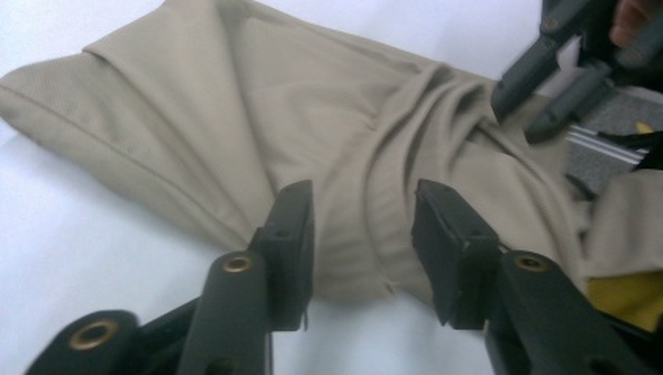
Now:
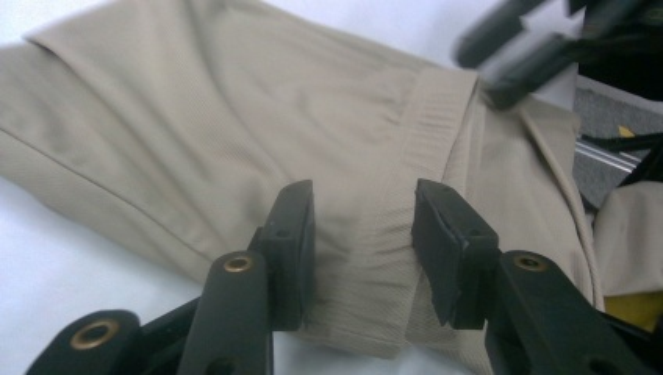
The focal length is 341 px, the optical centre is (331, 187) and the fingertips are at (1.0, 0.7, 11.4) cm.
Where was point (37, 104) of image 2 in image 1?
[96, 102]
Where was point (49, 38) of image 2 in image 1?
[103, 48]
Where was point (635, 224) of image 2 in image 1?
[633, 209]
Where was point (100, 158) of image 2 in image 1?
[146, 146]
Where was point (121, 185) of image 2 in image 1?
[165, 170]
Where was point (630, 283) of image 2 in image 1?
[628, 263]
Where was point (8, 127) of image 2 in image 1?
[77, 122]
